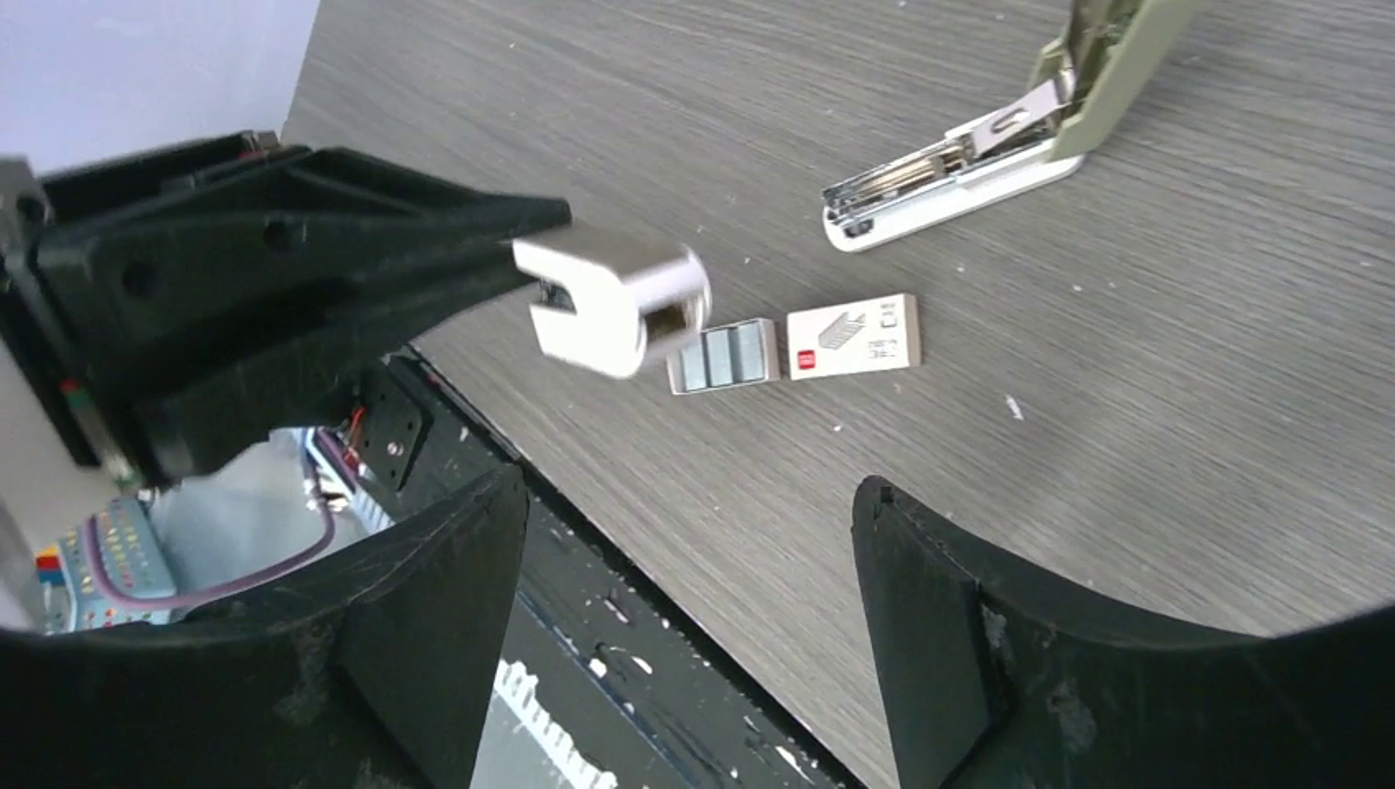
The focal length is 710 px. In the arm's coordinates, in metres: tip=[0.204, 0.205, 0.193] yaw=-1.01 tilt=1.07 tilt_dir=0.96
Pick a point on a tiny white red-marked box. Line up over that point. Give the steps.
Tiny white red-marked box: at (854, 337)
Spot straight below the gripper: (946, 459)
Gap right in the image ≈ -0.033 m
Gap up in the image ≈ 0.051 m
Image right, in the arm's axes = (cos(yaw), sin(yaw)) = (cos(-1.01), sin(-1.01)) = (0.532, -0.847)
Image up, in the arm's axes = (-sin(yaw), cos(yaw)) = (0.847, 0.532)
Move = gap right * image right + gap up * image up = -0.033 * (0.532, -0.847) + 0.051 * (0.847, 0.532) = (0.026, 0.055) m
Goal = tip + move = (0.204, 0.205) + (0.026, 0.055) = (0.230, 0.260) m
Distance to move = sqrt(0.026^2 + 0.055^2) = 0.061 m
Lined up before moving (within 0.02 m)? 0.061 >= 0.02, so no
